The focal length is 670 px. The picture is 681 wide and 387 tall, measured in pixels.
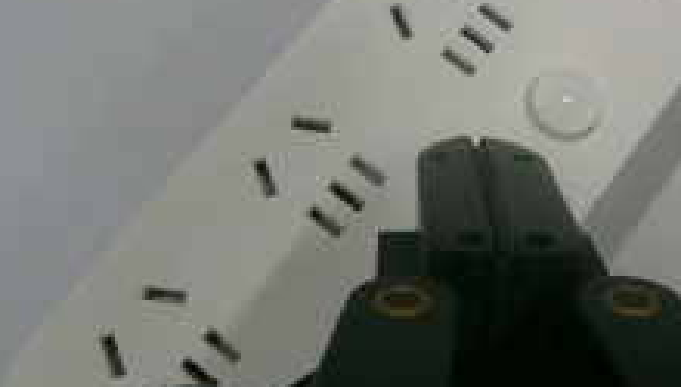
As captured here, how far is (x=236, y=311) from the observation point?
0.127 m

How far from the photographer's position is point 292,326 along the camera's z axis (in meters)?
0.126

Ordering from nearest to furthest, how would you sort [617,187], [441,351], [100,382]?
[441,351], [100,382], [617,187]

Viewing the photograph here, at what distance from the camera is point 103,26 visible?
17.6cm

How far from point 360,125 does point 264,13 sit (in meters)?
0.056

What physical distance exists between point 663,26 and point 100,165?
131mm

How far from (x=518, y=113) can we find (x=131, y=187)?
3.60 inches

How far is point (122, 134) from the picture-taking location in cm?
16.9

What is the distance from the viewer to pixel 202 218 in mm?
131

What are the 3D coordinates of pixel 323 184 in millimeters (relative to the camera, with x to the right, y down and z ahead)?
(-3, -2, 132)

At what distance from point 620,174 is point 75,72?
0.136 metres

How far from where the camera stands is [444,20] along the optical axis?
0.139m

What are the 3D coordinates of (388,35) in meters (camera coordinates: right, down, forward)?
(0.010, -0.032, 0.139)

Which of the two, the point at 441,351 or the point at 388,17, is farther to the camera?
the point at 388,17

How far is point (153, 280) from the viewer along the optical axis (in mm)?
129

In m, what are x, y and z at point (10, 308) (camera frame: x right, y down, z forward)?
(-0.073, 0.026, 0.160)

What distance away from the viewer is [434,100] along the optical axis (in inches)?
5.31

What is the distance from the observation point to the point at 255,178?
0.436 feet

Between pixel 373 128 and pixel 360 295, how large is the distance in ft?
0.201

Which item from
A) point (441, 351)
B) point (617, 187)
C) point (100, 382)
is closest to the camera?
point (441, 351)

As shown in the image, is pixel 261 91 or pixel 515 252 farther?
pixel 261 91

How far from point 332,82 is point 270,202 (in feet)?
0.090

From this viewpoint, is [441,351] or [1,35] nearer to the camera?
[441,351]
